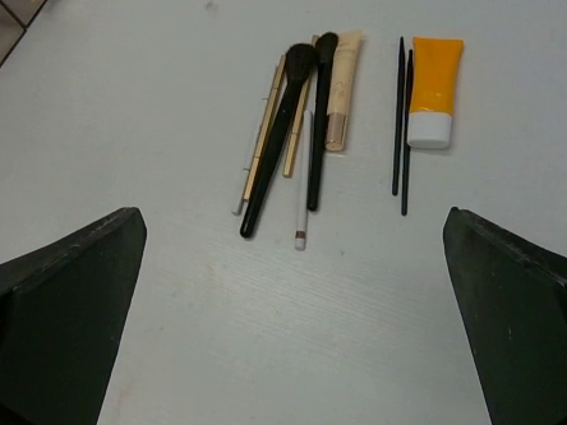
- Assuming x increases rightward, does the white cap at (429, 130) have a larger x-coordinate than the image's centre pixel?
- Yes.
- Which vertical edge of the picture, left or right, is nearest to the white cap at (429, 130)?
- Right.
